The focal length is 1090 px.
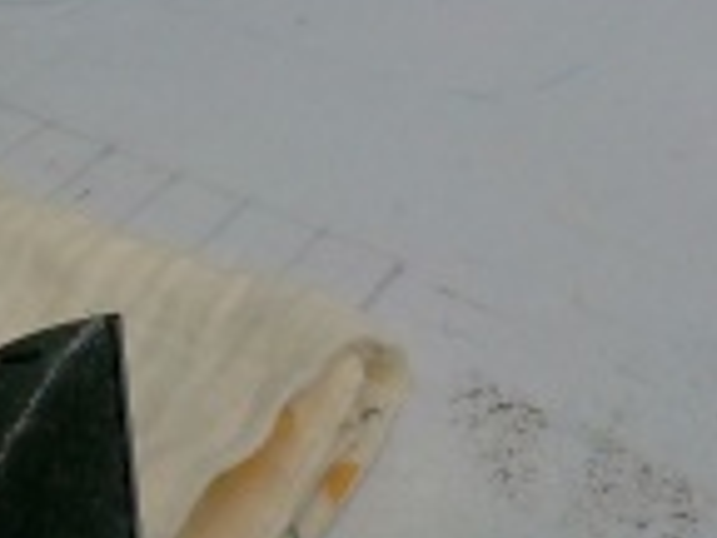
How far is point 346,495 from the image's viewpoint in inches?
7.14

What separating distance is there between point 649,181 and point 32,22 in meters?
0.169

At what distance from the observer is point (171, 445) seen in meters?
0.171

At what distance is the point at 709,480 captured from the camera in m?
0.183

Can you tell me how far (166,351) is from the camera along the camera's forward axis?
185 millimetres

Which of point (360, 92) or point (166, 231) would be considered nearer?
point (166, 231)

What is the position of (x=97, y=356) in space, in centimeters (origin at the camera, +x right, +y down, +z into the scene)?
(-2.3, 0.8, 9.6)

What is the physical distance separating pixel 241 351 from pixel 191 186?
0.071 metres

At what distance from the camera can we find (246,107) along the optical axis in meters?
0.267

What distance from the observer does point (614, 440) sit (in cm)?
18.9

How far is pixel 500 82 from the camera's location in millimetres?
275

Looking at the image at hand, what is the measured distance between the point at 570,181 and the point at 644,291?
3.8 centimetres

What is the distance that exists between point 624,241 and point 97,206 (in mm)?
114

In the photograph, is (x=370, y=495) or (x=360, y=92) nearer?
(x=370, y=495)

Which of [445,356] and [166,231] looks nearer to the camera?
[445,356]

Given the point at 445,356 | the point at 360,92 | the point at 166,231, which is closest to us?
the point at 445,356

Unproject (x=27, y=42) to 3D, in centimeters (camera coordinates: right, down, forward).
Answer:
(-8.7, -5.9, 29.1)

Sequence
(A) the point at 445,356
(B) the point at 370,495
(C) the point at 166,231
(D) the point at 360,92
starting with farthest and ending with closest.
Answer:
1. (D) the point at 360,92
2. (C) the point at 166,231
3. (A) the point at 445,356
4. (B) the point at 370,495

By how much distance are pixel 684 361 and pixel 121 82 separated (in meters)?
0.155

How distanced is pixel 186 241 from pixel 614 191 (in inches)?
3.73

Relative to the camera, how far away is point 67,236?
0.204m

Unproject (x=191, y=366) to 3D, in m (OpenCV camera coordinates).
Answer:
(-0.028, 0.017, 0.182)

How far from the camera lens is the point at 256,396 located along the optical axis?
176 millimetres
